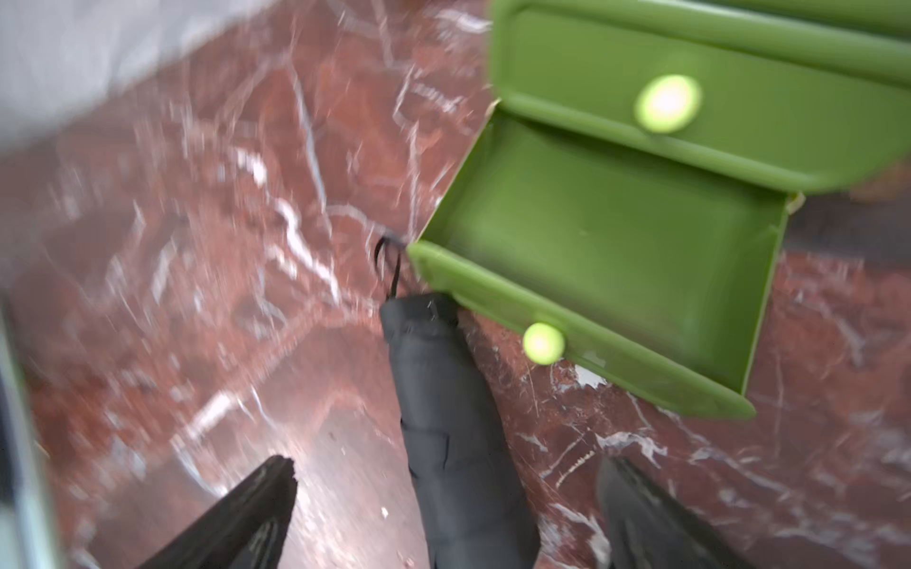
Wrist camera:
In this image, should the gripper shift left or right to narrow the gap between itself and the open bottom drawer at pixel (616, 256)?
Right
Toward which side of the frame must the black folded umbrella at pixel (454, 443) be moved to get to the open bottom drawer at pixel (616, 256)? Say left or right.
Right
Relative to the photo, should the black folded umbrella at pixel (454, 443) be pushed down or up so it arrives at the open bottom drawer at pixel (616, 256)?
Up
